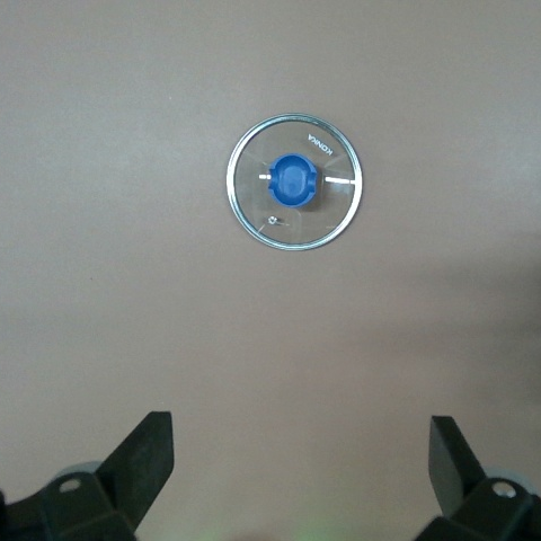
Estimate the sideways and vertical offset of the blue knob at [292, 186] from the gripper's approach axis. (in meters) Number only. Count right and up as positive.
-0.033, 0.135
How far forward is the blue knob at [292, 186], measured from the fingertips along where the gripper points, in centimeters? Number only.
36.0
